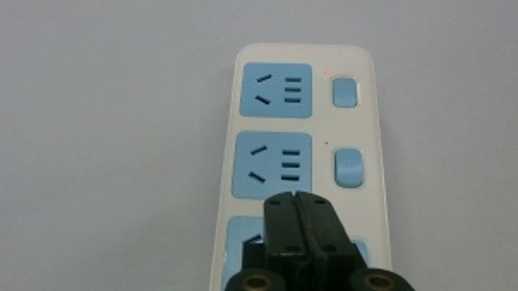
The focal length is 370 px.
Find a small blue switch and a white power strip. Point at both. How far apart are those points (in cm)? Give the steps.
Small blue switch: pixel (349, 158), depth ~ 16.6 cm
White power strip: pixel (302, 137), depth ~ 17.0 cm
Difference in the image plane ~ 2.2 cm
Depth difference = 17.0 - 16.6 = 0.4 cm
Straight-line distance = sqrt(difference in the image plane**2 + depth difference**2) = sqrt(2.2**2 + 0.4**2) = 2.2 cm
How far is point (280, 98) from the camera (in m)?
0.180
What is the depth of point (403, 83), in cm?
22.2
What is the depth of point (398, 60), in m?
0.229
